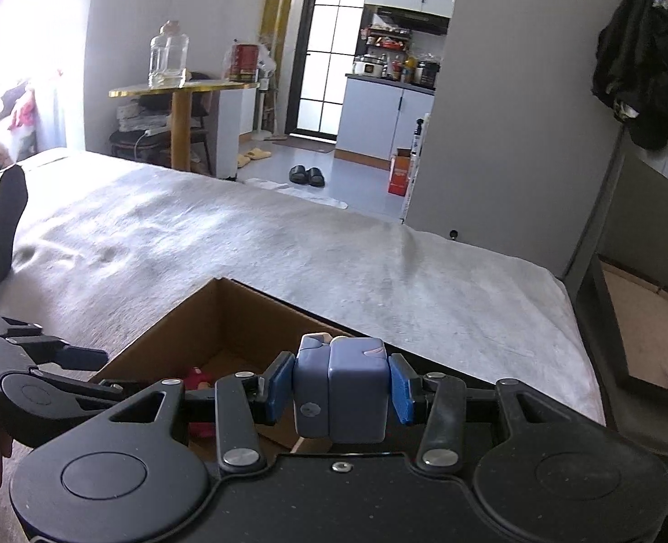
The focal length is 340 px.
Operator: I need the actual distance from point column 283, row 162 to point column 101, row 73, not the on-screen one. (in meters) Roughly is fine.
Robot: ~1.52m.
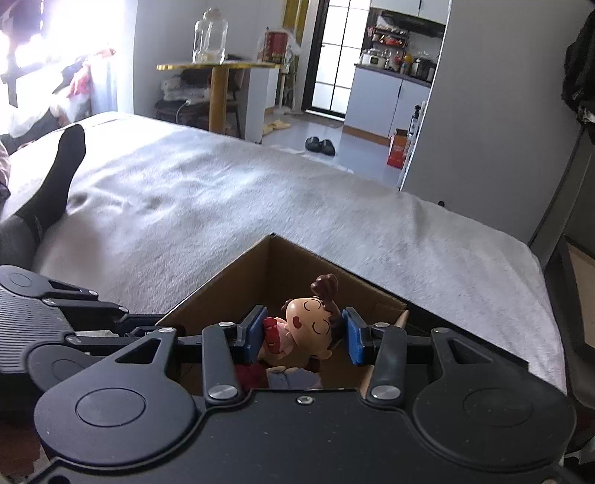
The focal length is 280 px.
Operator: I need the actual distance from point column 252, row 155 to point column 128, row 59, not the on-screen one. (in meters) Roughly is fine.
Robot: ~1.29m.
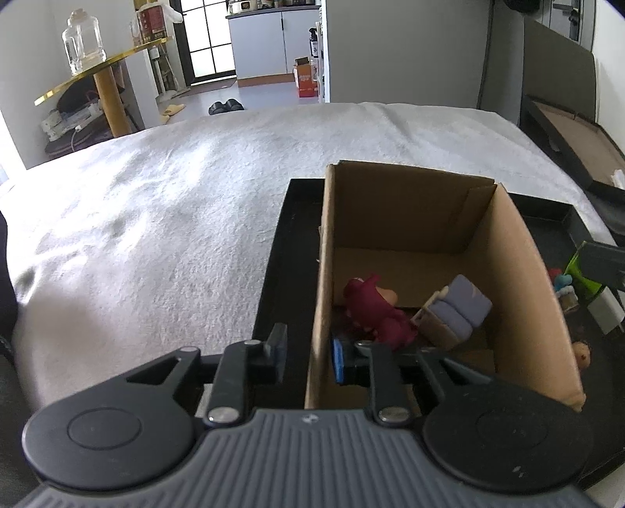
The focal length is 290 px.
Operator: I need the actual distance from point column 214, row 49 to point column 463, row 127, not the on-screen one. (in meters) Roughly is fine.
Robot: ~2.93m.
